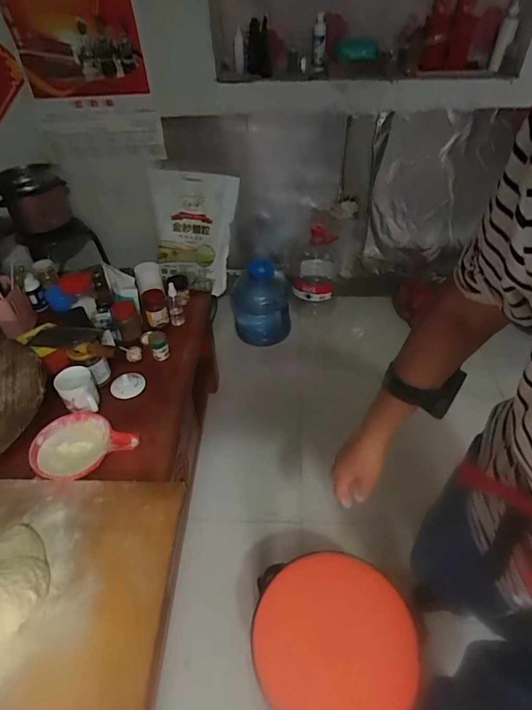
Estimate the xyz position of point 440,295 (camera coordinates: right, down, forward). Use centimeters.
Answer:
(80.7, -27.5, 193.2)

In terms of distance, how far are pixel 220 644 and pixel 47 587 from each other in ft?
1.999

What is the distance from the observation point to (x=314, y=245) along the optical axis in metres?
1.838

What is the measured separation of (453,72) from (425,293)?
0.861m

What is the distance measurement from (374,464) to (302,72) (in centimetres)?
175.6

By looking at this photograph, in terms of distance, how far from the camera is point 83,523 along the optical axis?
31.24 inches

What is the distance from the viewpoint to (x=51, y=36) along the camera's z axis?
3.990 ft

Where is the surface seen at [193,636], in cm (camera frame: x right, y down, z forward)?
(-19.3, 74.6, 111.1)

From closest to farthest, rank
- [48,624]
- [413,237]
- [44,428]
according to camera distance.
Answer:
[48,624]
[44,428]
[413,237]

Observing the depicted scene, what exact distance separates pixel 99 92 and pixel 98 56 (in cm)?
18.5

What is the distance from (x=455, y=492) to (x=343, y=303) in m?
1.396

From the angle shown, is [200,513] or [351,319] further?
[351,319]

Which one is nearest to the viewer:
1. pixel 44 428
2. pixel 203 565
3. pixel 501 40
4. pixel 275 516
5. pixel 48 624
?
pixel 48 624

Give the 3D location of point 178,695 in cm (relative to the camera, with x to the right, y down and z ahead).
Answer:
(-21.4, 83.2, 102.4)

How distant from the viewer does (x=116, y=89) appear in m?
1.519

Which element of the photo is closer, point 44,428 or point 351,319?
point 44,428

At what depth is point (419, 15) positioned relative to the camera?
4.979 feet

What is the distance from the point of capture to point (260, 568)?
1.240 metres

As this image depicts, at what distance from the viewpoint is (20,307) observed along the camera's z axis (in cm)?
119.3

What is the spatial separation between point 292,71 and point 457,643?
203.8 cm

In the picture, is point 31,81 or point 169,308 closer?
point 169,308

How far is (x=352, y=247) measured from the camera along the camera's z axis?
197.2 centimetres

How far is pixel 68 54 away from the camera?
1314 millimetres
